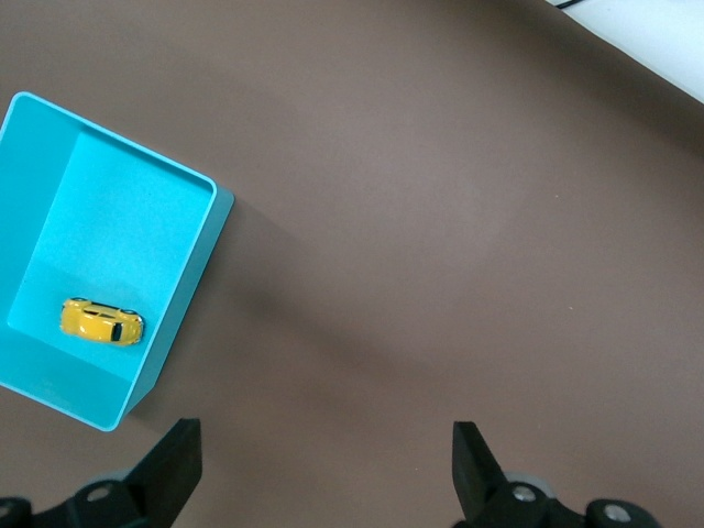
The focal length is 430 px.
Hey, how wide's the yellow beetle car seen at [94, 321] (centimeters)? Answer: about 4.9 cm
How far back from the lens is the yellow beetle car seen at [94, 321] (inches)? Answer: about 21.4 in
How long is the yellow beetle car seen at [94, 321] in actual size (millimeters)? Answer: about 102 mm
